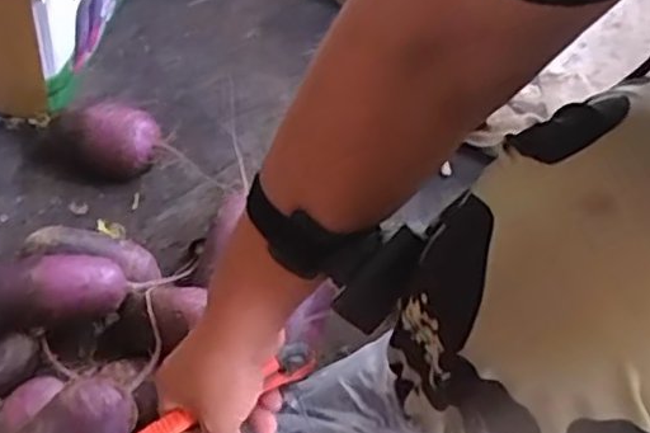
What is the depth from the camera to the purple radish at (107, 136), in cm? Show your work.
Edge pixels: (52, 136), (163, 136)
True size across the view: about 12.7 cm
Size in pixels = 163 - 52 = 111 px
Focal length: about 740 px
Depth = focal length * true size / size in pixels = 740 * 12.7 / 111 = 84.7 cm
